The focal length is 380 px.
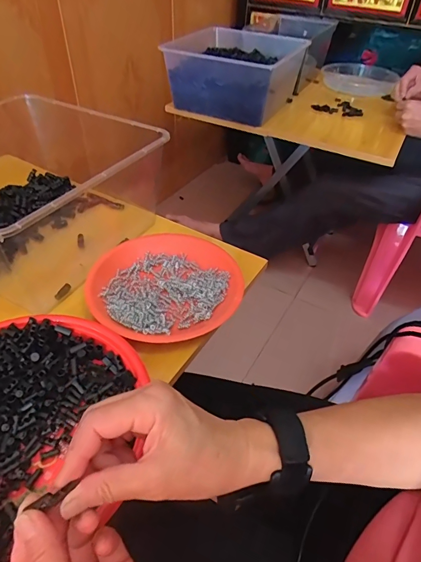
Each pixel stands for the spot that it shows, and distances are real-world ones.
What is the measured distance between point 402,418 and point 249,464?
13.2cm

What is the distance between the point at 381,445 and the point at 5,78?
3.293 feet

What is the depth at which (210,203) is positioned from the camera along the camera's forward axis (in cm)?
170.1

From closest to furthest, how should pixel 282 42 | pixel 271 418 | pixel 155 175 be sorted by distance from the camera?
pixel 271 418
pixel 282 42
pixel 155 175

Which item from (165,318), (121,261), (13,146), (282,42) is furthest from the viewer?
(282,42)

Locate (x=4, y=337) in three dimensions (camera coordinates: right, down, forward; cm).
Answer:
(-21.8, 6.0, 39.6)

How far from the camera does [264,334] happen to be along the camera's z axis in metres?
1.088

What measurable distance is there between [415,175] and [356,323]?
450mm

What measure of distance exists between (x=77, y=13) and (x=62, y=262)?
0.823 meters

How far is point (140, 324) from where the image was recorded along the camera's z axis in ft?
1.429

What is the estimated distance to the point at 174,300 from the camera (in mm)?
484

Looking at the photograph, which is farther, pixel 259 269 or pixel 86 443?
pixel 259 269

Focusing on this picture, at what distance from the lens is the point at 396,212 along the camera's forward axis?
96.3 centimetres

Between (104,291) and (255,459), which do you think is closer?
(255,459)

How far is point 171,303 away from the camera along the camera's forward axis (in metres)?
0.481

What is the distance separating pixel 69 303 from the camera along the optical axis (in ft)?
1.551

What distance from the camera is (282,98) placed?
3.508 feet

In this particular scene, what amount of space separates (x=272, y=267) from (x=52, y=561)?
1.169 metres

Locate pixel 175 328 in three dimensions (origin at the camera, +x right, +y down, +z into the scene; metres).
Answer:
(-0.042, 0.057, 0.450)

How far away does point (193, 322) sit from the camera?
18.10 inches

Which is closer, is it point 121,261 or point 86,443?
point 86,443

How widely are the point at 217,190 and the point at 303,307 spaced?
779 millimetres

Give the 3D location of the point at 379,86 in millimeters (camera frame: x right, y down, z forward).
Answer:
(563, -645, 1247)
